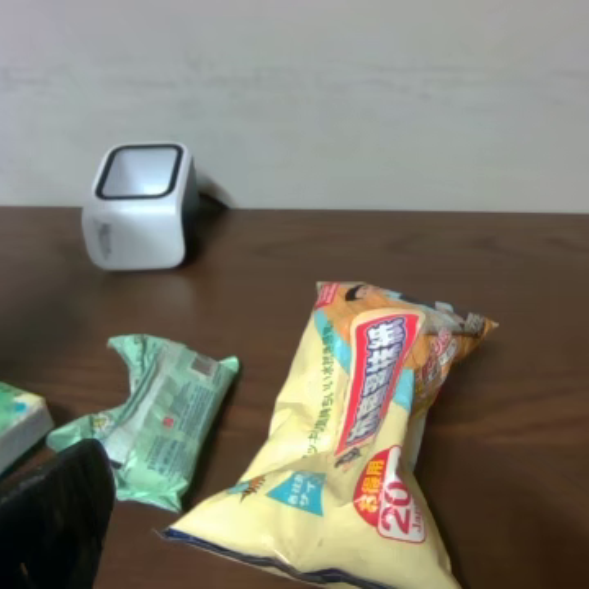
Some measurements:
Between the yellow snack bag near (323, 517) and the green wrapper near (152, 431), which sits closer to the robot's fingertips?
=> the yellow snack bag
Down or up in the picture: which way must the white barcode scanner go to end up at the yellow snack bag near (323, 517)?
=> down
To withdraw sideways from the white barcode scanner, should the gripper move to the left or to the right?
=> right
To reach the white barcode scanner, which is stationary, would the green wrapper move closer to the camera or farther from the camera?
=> farther
